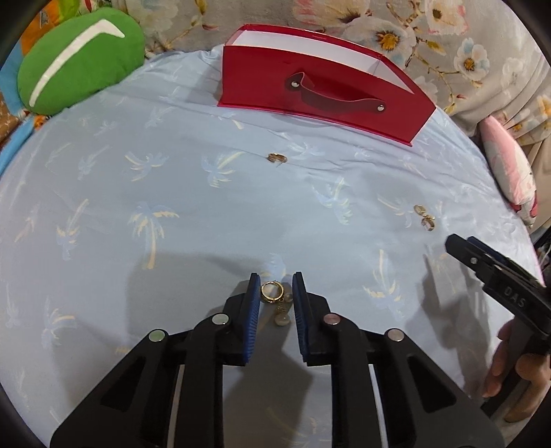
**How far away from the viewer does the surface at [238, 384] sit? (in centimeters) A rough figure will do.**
Approx. 9 centimeters.

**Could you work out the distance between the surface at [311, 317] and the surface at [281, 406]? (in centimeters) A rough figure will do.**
Approx. 6 centimeters.

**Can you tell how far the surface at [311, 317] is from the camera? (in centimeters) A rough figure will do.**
Approx. 8 centimeters.

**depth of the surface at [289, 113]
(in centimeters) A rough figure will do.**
Approx. 26 centimeters.

